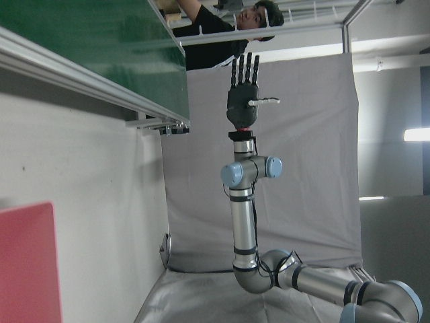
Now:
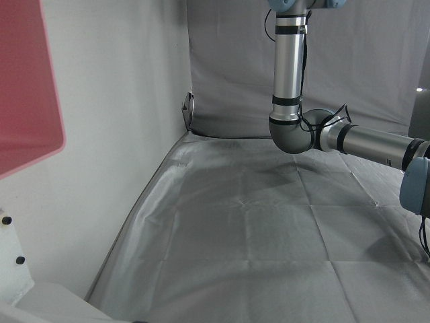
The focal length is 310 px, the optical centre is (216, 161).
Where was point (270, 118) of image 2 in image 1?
[233, 265]
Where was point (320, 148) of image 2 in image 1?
[280, 287]
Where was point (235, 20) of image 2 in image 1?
[203, 173]
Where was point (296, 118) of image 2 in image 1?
[255, 264]
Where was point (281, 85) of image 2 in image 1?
[239, 240]
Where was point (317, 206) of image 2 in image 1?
out of view
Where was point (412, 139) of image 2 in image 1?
[348, 281]
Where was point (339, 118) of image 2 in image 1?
[293, 260]
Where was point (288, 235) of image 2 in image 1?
out of view
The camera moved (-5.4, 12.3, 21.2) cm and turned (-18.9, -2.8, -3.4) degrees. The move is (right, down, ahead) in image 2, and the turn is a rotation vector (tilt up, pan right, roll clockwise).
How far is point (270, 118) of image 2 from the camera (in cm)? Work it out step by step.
In image 1: (233, 265)
Lens distortion: small
With the camera's turn undone = (233, 265) rotated by (18.9, 2.8, 3.4) degrees = (244, 160)
Disparity in y = 160 − 118 = 42 px
Pixels from centre = 160 − 161 = -1 px
Depth = (focal length × move down − pixels from centre × move ahead) ÷ disparity = (310 × 12.3 − (-1) × 21.2) ÷ 42 = (3813 − (-21.2)) ÷ 42 = 3834.2 ÷ 42 = 91.3 cm
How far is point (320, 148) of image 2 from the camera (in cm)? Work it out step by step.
In image 1: (280, 287)
Lens distortion: small
With the camera's turn undone = (280, 287) rotated by (18.9, 2.8, 3.4) degrees = (286, 183)
Disparity in y = 183 − 148 = 35 px
Pixels from centre = 183 − 161 = 22 px
Depth = (focal length × move down − pixels from centre × move ahead) ÷ disparity = (310 × 12.3 − 22 × 21.2) ÷ 35 = (3813 − 466.4) ÷ 35 = 3346.6 ÷ 35 = 95.6 cm
